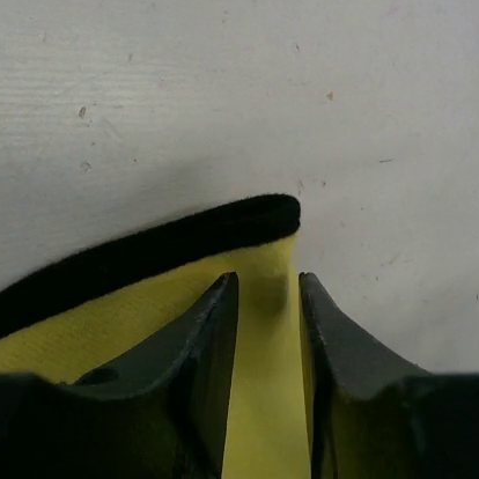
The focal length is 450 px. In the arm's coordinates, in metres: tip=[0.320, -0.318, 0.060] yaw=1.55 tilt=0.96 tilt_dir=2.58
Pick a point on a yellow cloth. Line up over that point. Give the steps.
Yellow cloth: at (76, 340)
Spot straight below the gripper: (220, 263)
Gap right in the picture ≈ -0.051 m
Gap up in the picture ≈ -0.023 m
Picture right, in the arm's axes = (cos(yaw), sin(yaw)) = (cos(1.55), sin(1.55)) = (0.021, 1.000)
Picture up, in the arm's axes = (-sin(yaw), cos(yaw)) = (-1.000, 0.021)
Move = gap right · picture right + gap up · picture up = -0.051 · (0.021, 1.000) + (-0.023) · (-1.000, 0.021) = (0.022, -0.051) m
New position = tip + move = (0.320, -0.318) + (0.022, -0.051) = (0.342, -0.369) m
Length of the move = √(0.022² + (-0.051)²) = 0.056 m
Lined up before moving (within 0.02 m)? 0.056 ≥ 0.02, so no
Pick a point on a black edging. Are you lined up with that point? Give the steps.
Black edging: at (262, 219)
Spot straight below the gripper: (220, 263)
Gap right in the picture ≈ 0.019 m
Gap up in the picture ≈ 0.016 m
Picture right, in the arm's axes = (cos(yaw), sin(yaw)) = (cos(1.55), sin(1.55)) = (0.021, 1.000)
Picture up, in the arm's axes = (-sin(yaw), cos(yaw)) = (-1.000, 0.021)
Move = gap right · picture right + gap up · picture up = 0.019 · (0.021, 1.000) + 0.016 · (-1.000, 0.021) = (-0.016, 0.019) m
New position = tip + move = (0.320, -0.318) + (-0.016, 0.019) = (0.304, -0.299) m
Length of the move = √((-0.016)² + 0.019²) = 0.025 m
Lined up (within 0.02 m)? 0.025 ≥ 0.02, so no
